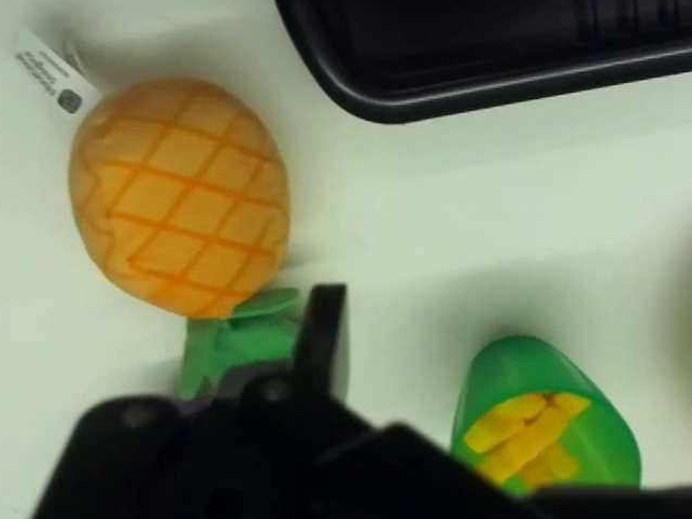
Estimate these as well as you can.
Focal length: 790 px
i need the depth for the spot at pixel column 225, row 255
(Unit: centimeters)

31.1 cm

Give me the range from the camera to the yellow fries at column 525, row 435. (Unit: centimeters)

31.4 cm

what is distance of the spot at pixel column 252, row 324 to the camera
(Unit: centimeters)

34.8 cm

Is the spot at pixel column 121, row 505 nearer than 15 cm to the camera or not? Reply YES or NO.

YES

